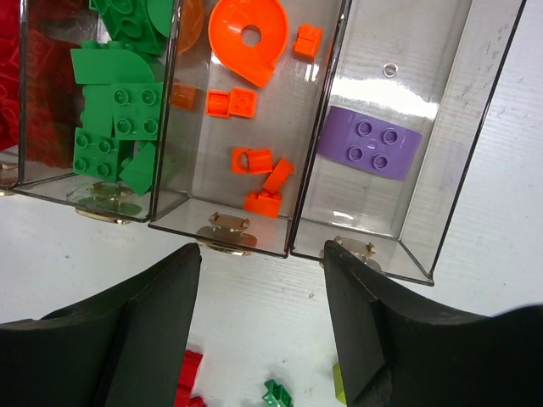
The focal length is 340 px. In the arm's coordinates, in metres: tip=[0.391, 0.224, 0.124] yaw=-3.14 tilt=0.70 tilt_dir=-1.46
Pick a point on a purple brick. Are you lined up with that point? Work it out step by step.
Purple brick: pixel (361, 142)
Spot straight below the gripper: (275, 214)
Gap right in the picture: about 0.053 m
Gap up in the picture: about 0.047 m
Picture right, in the arm's axes = (cos(yaw), sin(yaw)) = (cos(-3.14), sin(-3.14)) = (-1.000, -0.002)
Picture up, in the arm's axes = (-sin(yaw), cos(yaw)) = (0.002, -1.000)
Move = gap right * picture right + gap up * picture up = 0.053 * (-1.000, -0.002) + 0.047 * (0.002, -1.000) = (-0.053, -0.047) m
Target = tip + move = (0.391, 0.224) + (-0.053, -0.047) = (0.338, 0.177) m
Distance to move = sqrt((-0.053)^2 + (-0.047)^2) = 0.071 m
Lined up (within 0.02 m)? 0.071 >= 0.02, so no
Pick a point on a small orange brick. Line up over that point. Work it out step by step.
Small orange brick: pixel (243, 99)
Spot straight below the gripper: (275, 214)
Gap right in the picture: about -0.019 m
Gap up in the picture: about 0.074 m
Picture right, in the arm's axes = (cos(yaw), sin(yaw)) = (cos(-3.14), sin(-3.14)) = (-1.000, -0.002)
Picture up, in the arm's axes = (-sin(yaw), cos(yaw)) = (0.002, -1.000)
Move = gap right * picture right + gap up * picture up = -0.019 * (-1.000, -0.002) + 0.074 * (0.002, -1.000) = (0.019, -0.074) m
Target = tip + move = (0.391, 0.224) + (0.019, -0.074) = (0.410, 0.150) m
Distance to move = sqrt(0.019^2 + (-0.074)^2) = 0.076 m
Lined up already (within 0.02 m)? 0.076 >= 0.02, so no
